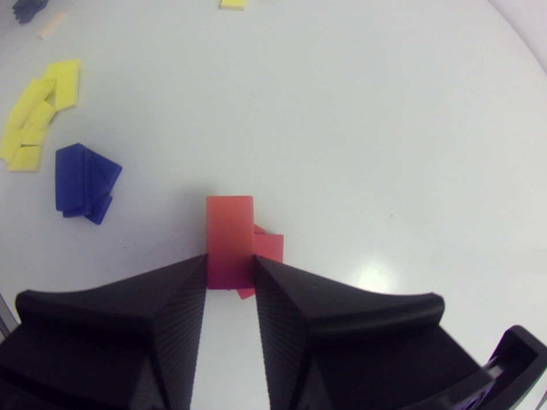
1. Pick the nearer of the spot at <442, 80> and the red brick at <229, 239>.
red brick at <229, 239>
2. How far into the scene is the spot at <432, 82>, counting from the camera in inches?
7.8
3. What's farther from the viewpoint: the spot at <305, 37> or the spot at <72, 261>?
spot at <305, 37>
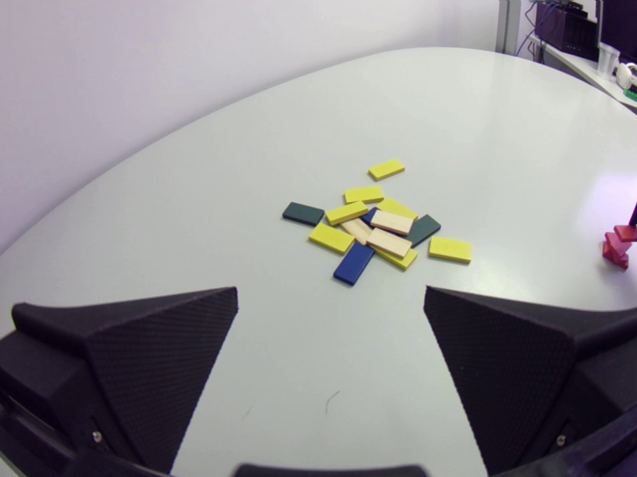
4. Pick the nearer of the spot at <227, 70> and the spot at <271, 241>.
spot at <271, 241>
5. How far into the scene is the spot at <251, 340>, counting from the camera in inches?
9.6
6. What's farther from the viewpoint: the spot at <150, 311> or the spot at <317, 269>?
spot at <317, 269>
